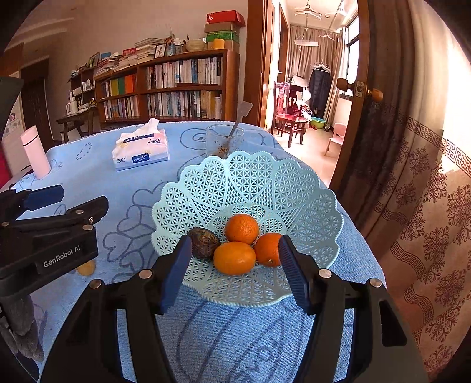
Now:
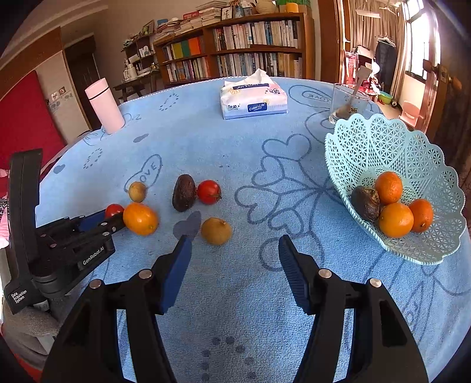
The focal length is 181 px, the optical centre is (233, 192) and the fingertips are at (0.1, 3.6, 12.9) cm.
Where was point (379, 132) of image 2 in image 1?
[241, 169]
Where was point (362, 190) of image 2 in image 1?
[194, 232]
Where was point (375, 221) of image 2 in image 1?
[211, 260]
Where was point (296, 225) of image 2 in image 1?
[138, 263]
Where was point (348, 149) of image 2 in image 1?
[200, 192]
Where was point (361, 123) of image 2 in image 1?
[217, 164]
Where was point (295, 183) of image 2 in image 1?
[147, 228]
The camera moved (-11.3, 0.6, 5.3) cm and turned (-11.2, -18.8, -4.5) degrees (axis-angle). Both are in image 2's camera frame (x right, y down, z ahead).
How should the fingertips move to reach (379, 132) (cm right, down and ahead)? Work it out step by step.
In image 1: (241, 169)
Lens distortion: too large to triangulate
Estimated depth ≈ 19.0 cm
Right of the camera ≈ 21.6 cm
Down from the camera ≈ -8.9 cm
Offset = (right, down, depth) − fingertips = (21.6, -8.9, 19.0) − (0.1, 3.6, 12.9) = (21.5, -12.5, 6.1) cm
If I closed now, would that point be between the fingertips? no
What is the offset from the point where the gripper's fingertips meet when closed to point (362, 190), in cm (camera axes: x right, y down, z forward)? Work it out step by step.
In image 1: (194, 232)
Lens distortion: too large to triangulate
Estimated depth ≈ 15.3 cm
Right of the camera ≈ 13.5 cm
Down from the camera ≈ -0.3 cm
Offset = (right, down, depth) − fingertips = (13.5, -0.3, 15.3) − (0.1, 3.6, 12.9) = (13.4, -3.9, 2.4) cm
If I closed now, would that point be between the fingertips? no
